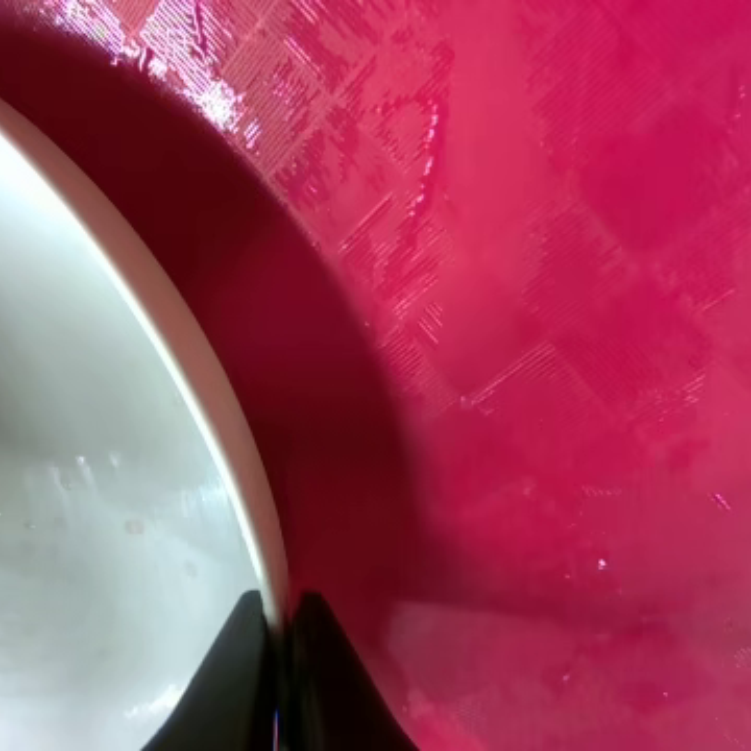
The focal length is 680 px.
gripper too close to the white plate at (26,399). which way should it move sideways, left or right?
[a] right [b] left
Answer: a
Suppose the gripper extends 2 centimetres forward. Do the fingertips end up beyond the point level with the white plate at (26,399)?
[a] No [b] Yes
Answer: a
